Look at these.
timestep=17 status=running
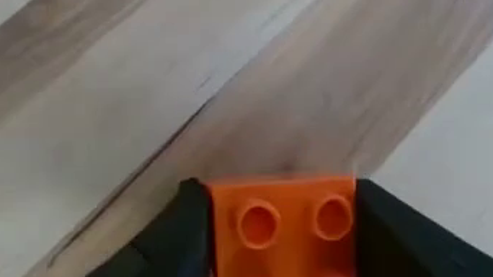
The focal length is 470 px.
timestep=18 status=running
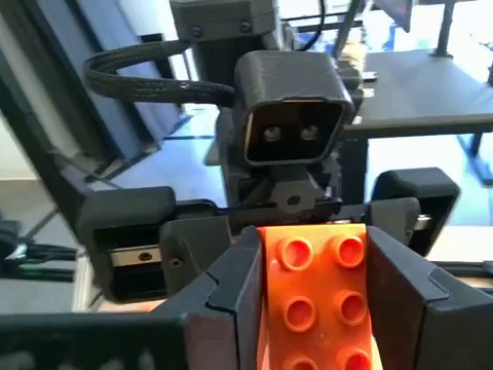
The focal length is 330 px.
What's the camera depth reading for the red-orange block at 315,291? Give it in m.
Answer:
0.093 m
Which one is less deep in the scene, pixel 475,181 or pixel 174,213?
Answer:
pixel 174,213
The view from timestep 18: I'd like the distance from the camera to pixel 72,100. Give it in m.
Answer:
2.630 m
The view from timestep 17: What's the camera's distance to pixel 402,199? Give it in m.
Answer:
0.116 m
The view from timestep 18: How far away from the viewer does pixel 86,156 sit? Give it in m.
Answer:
2.991 m
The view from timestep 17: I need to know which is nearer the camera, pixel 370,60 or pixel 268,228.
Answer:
pixel 268,228
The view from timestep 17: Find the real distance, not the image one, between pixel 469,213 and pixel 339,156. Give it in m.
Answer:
0.039 m
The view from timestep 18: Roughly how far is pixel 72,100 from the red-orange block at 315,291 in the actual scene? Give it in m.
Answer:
2.939 m
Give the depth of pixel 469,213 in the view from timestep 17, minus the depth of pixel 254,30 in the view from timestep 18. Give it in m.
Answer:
-0.068 m
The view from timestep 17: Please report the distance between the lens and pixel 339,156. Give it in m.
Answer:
0.111 m
